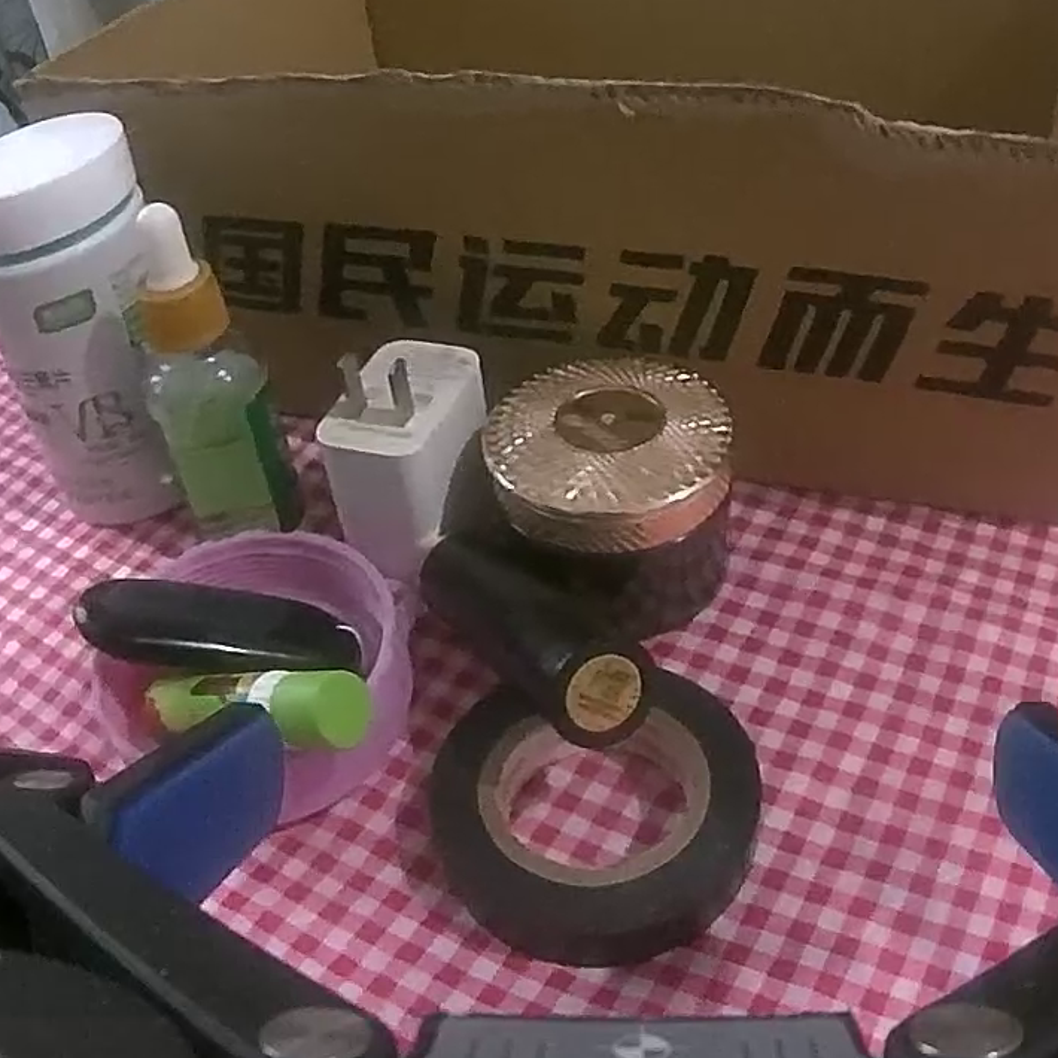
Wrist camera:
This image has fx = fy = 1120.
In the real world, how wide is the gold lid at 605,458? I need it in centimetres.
Looks like 5.4 cm.
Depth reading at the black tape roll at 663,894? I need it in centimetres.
That's 19.3 cm.
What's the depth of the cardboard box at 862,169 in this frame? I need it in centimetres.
I'd estimate 23.0 cm.
